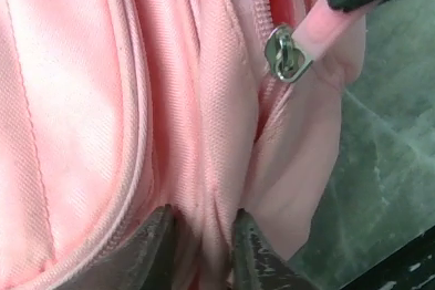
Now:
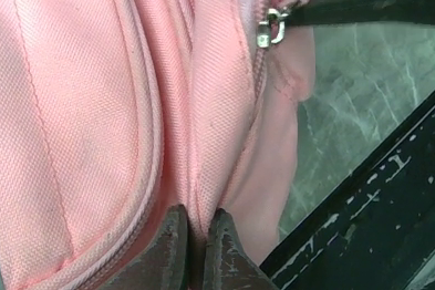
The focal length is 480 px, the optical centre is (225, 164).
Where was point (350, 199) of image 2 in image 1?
[414, 266]
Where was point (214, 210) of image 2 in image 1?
moved
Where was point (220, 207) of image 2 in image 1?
moved
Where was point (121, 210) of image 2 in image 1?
moved
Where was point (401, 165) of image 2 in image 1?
out of view
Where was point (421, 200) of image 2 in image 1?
out of view
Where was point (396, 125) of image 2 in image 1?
out of view
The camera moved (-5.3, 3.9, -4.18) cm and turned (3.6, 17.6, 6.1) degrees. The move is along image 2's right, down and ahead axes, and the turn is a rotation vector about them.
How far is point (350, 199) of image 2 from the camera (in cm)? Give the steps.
In image 1: (414, 266)
Lens distortion: small
Corrected for the turn = (414, 266) rotated by (-3.6, -17.6, -6.1) degrees = (270, 278)
Parallax in x = 270 − 350 = -80 px
Pixels from centre = 270 − 225 = 45 px
Depth = (focal length × move right − pixels from centre × move ahead) ÷ parallax = (480 × (-5.3) − 45 × (-4.18)) ÷ (-80) = (-2544 − (-188.1)) ÷ (-80) = -2355.9 ÷ (-80) = 29.4 cm
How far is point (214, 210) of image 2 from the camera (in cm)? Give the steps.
In image 1: it moved, so can't triangulate
Estimated depth ≈ 13.5 cm
